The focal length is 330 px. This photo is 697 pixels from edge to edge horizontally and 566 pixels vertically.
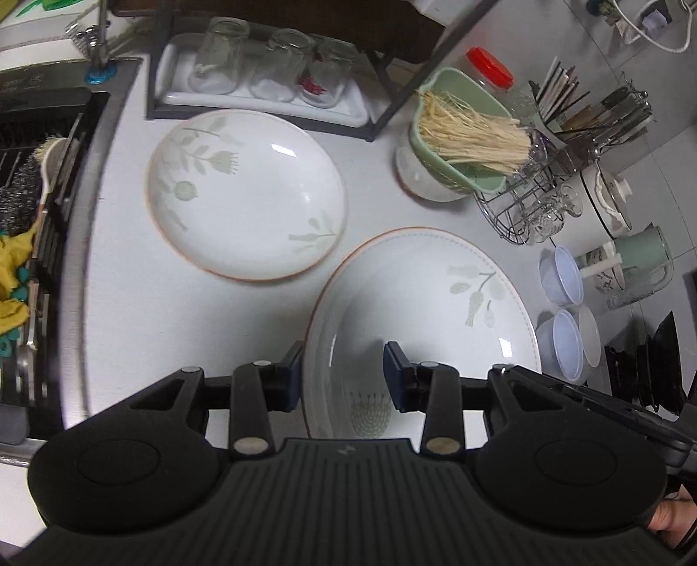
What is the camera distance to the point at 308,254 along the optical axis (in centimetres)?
28.6

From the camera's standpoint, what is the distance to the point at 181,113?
28.5cm

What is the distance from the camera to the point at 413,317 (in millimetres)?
199

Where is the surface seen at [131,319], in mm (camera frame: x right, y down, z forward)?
(-167, 34, 211)

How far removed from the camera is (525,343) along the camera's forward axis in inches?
7.99

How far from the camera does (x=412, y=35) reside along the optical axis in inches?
12.80

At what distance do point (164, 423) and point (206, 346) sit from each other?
0.616 ft

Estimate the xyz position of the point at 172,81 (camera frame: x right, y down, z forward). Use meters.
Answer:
(-0.201, -0.222, 0.286)

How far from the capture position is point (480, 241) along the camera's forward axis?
0.461 m

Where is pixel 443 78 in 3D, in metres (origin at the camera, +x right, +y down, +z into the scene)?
(0.114, -0.234, 0.328)

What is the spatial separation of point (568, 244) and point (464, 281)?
1.835 ft

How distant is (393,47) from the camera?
13.69 inches

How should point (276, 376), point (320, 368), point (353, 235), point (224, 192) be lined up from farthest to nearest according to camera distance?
point (353, 235) → point (224, 192) → point (320, 368) → point (276, 376)

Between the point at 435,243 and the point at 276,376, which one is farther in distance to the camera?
the point at 435,243

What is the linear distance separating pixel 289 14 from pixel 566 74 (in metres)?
0.454

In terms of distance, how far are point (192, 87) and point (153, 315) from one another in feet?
0.857

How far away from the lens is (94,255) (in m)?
0.209

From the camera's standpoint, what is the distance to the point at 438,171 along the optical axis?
345 mm

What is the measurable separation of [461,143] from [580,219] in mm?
403

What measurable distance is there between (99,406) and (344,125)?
399 mm

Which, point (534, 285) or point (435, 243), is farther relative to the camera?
point (534, 285)

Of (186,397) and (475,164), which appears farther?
(475,164)

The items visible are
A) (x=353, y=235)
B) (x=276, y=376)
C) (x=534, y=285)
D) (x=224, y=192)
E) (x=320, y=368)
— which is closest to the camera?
(x=276, y=376)
